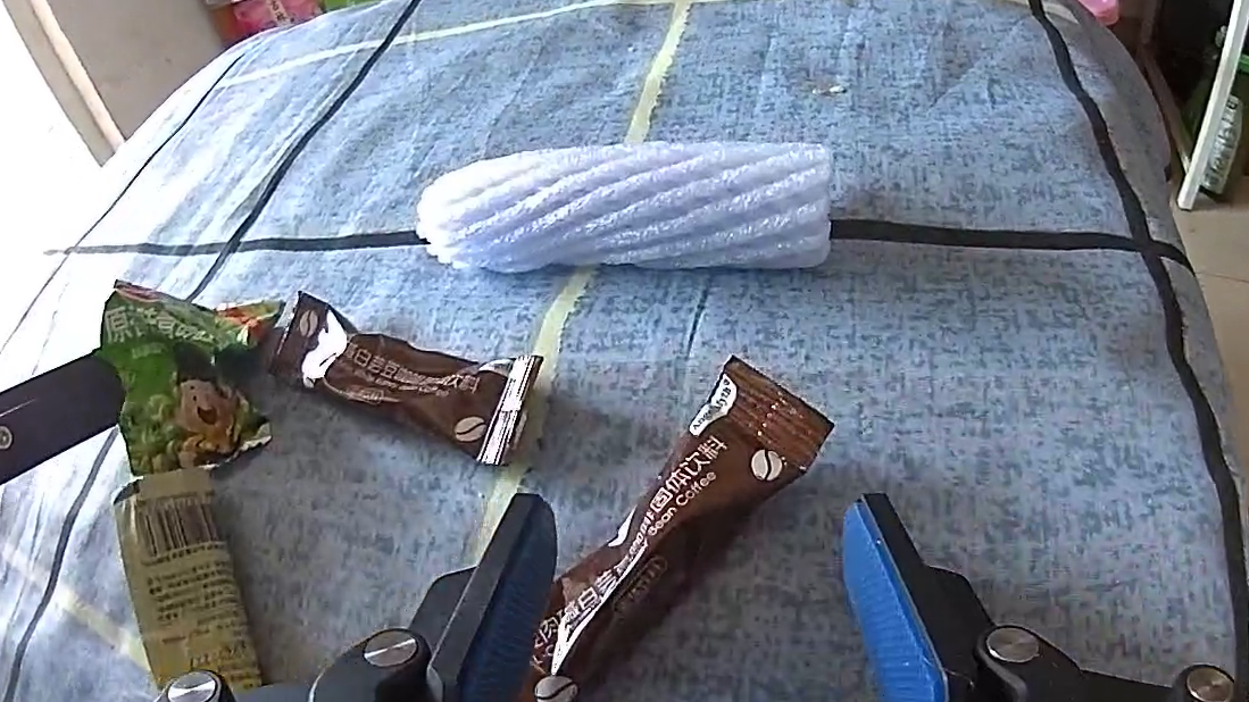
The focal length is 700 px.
Looking at the white foam roll located at (x=599, y=202), how wide is it? Report lengths in centimetres. A rough figure will do.
Answer:
3
How far away does the green packet located at (x=164, y=347) sit from the point where this was shot? Report lengths in centimetres. A rough figure will do.
Answer:
17
I'd like the distance from the camera to the white foam roll located at (x=599, y=202). Report lengths in centimetres. A rough figure will do.
Answer:
17
